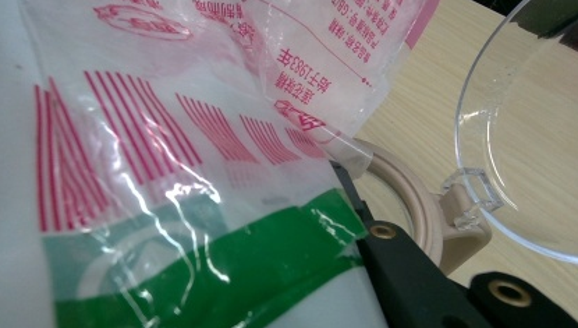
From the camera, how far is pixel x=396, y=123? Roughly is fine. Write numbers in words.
Twenty-eight centimetres.
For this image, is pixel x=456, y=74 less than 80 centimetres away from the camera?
Yes.
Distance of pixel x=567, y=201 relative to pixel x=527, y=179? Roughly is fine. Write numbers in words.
Three centimetres.
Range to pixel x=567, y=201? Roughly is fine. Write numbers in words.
Twenty-four centimetres.
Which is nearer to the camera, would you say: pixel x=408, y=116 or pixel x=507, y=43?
Pixel x=507, y=43.
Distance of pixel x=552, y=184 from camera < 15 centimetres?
No.
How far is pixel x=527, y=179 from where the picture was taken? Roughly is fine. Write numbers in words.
Twenty-five centimetres.
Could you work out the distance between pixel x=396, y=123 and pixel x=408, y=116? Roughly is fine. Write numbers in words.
Two centimetres.
